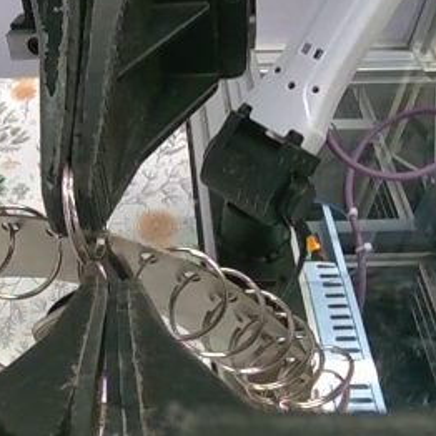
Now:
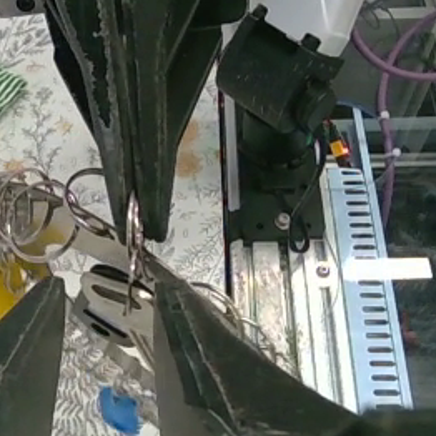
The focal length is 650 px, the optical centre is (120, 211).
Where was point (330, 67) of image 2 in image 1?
[310, 163]
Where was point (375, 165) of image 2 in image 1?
[346, 261]
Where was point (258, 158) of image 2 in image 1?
[238, 252]
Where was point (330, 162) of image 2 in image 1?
[307, 256]
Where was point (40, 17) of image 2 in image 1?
[15, 116]
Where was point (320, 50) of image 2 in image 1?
[303, 146]
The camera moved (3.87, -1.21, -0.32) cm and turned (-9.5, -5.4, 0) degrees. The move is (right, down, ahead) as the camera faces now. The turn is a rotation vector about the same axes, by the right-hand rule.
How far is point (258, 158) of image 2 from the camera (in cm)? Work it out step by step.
Match in image 1: (238, 252)
Lens distortion: small
With the camera's turn undone = (238, 252) rotated by (9.5, 5.4, 0) degrees = (303, 144)
Shift in x = 303 - 258 = 45 px
Pixels from centre = 303 - 120 = 183 px
Depth = (focal length * move right - pixels from centre * move ahead) / shift = (650 * 3.87 - 183 * (-0.32)) / 45 = (2515.5 - (-58.56)) / 45 = 2574.06 / 45 = 57.2 cm
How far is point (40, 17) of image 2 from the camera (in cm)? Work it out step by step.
Match in image 1: (15, 116)
Lens distortion: small
With the camera's turn undone = (15, 116) rotated by (9.5, 5.4, 0) degrees = (74, 4)
Shift in x = 74 - 40 = 34 px
Pixels from centre = 74 - 120 = -46 px
Depth = (focal length * move right - pixels from centre * move ahead) / shift = (650 * 3.87 - (-46) * (-0.32)) / 34 = (2515.5 - 14.72) / 34 = 2500.78 / 34 = 73.6 cm
